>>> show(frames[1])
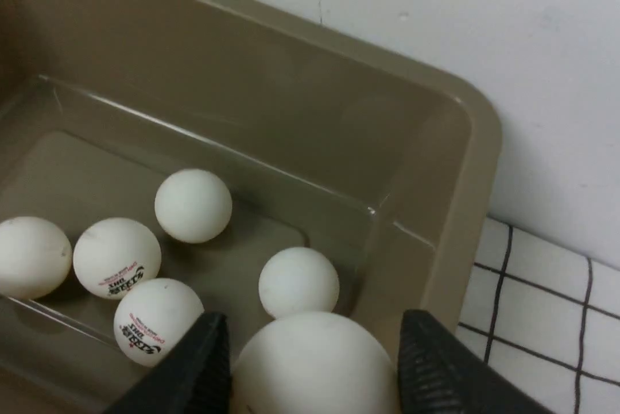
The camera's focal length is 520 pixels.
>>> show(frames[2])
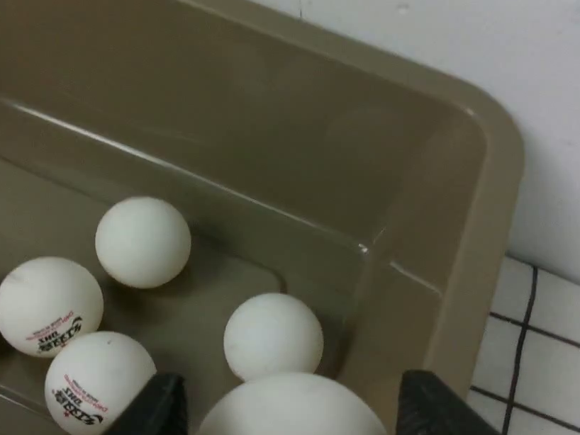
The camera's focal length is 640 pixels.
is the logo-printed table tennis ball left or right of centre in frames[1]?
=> Left.
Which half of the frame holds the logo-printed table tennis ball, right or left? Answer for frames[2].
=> Left.
